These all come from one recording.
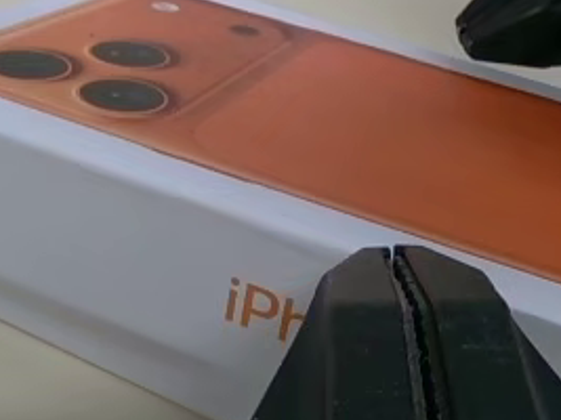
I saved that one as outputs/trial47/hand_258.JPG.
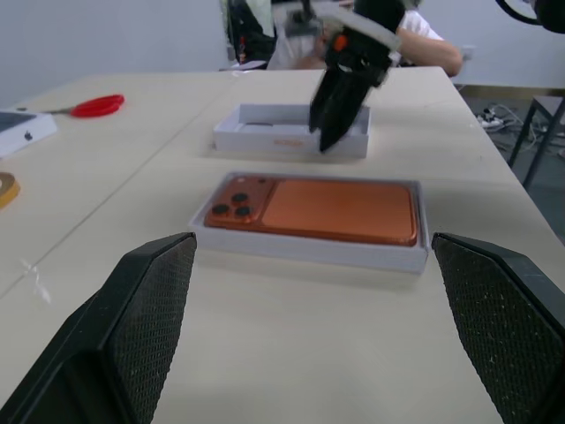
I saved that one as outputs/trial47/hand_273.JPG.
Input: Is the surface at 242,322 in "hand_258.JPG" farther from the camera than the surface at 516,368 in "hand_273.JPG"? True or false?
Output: True.
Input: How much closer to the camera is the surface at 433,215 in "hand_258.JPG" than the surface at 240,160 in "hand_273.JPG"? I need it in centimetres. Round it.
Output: 27
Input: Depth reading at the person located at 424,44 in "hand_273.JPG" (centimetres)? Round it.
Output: 98
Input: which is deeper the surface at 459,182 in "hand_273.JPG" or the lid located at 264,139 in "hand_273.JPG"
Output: lid located at 264,139 in "hand_273.JPG"
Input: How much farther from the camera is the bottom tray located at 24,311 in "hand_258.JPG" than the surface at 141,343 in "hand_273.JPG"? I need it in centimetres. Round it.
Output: 7
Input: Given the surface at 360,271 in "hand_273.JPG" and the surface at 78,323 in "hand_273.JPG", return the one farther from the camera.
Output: surface at 360,271 in "hand_273.JPG"
